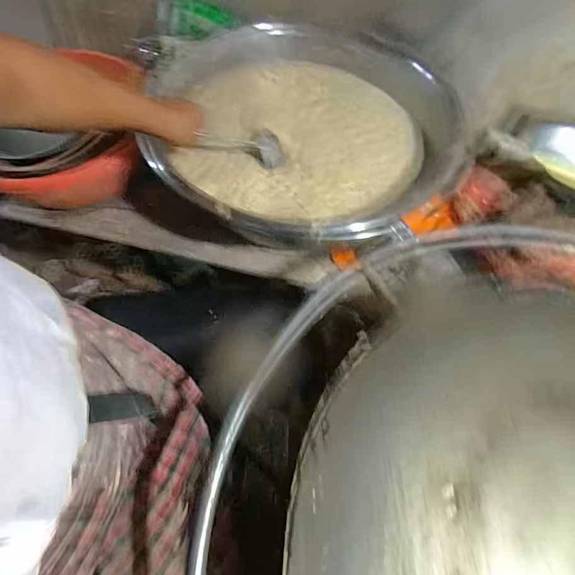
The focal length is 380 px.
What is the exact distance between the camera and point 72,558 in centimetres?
35.1

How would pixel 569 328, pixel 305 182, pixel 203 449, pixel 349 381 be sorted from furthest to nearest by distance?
pixel 305 182 > pixel 203 449 > pixel 569 328 > pixel 349 381

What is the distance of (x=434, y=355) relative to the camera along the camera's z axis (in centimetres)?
43.3

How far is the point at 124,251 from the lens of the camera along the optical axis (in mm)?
761

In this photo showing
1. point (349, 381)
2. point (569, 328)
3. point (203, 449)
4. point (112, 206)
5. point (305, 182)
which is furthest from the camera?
point (112, 206)

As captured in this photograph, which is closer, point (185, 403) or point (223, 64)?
point (185, 403)

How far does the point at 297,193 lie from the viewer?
2.271 ft

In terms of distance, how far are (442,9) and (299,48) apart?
0.305 metres

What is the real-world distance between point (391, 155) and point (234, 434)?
1.976 ft

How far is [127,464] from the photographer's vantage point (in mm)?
423

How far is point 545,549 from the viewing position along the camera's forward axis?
1.123ft

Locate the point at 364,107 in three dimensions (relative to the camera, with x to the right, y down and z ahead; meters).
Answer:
(0.170, -0.399, 0.831)

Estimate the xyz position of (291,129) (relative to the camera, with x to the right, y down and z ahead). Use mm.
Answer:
(8, -326, 774)

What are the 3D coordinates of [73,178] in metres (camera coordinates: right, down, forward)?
(-0.364, -0.185, 0.638)

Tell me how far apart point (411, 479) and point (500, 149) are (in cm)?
59.7

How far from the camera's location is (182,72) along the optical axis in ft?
2.652

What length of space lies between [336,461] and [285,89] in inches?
30.87

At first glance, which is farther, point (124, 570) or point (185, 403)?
point (185, 403)

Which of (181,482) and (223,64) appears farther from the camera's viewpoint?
(223,64)

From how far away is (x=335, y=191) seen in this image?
0.702 m

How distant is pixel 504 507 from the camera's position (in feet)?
1.175

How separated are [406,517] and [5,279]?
384 mm

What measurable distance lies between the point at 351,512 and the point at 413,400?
0.129m
